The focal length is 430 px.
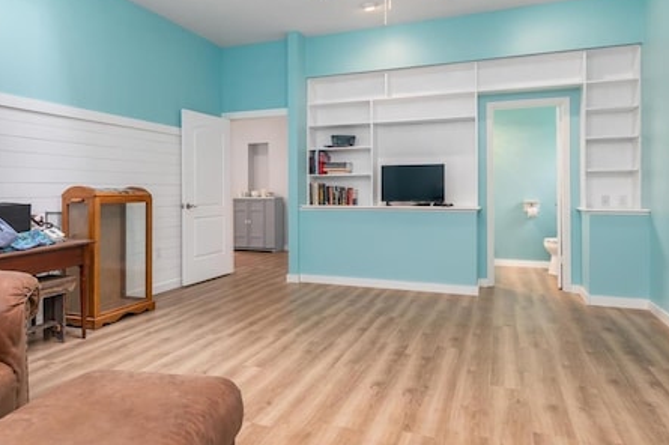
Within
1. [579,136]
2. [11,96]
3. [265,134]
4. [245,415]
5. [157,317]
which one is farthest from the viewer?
[265,134]

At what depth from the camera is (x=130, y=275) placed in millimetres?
4042

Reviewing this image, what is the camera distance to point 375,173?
523 cm

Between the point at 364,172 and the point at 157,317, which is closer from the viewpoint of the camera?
the point at 157,317

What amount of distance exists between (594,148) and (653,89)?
0.78m

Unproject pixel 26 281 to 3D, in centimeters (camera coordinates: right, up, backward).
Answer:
(-124, -23, -173)

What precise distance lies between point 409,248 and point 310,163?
1596 mm

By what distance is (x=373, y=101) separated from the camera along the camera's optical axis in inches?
200

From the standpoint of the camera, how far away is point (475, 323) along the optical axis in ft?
12.2

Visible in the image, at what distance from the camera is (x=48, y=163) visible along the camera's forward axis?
11.5 feet

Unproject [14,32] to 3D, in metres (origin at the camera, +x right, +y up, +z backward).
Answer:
(-2.45, 1.46, -3.15)

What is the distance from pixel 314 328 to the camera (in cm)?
355

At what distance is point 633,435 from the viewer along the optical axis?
6.72 ft

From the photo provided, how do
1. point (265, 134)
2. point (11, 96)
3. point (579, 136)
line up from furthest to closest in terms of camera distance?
point (265, 134), point (579, 136), point (11, 96)

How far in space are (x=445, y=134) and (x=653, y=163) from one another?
1.97 m

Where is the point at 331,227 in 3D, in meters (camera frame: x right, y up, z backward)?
(-0.04, -0.05, -5.24)

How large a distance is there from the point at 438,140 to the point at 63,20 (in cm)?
391

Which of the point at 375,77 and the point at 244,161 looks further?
the point at 244,161

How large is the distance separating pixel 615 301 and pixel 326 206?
309 centimetres

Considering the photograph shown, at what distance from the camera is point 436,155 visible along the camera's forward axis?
5.02 meters

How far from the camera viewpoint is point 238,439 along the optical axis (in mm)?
1982

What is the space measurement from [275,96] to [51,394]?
4.63 metres

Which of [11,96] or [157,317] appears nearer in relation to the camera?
[11,96]
